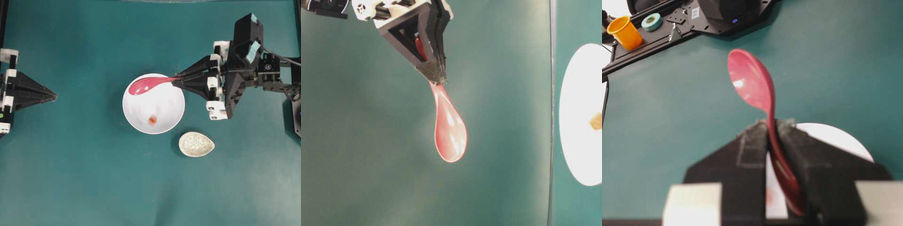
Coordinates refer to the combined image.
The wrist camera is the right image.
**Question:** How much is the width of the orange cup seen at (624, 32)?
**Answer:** 51 millimetres

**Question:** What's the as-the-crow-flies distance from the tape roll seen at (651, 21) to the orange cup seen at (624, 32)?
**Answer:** 96 millimetres

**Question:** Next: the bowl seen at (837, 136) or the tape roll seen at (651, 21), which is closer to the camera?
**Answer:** the bowl

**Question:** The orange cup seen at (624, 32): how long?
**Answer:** 82 millimetres

